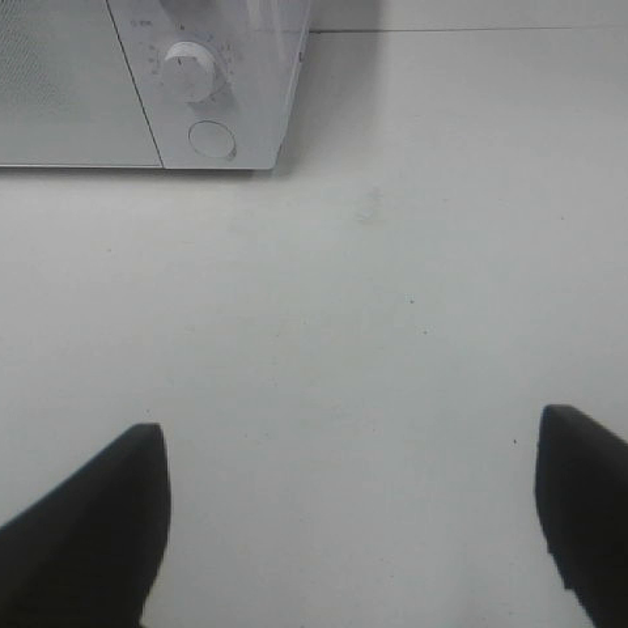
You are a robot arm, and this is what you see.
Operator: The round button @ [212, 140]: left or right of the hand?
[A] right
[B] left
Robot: [B] left
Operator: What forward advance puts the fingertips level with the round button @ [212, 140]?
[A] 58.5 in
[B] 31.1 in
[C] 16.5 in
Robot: [C] 16.5 in
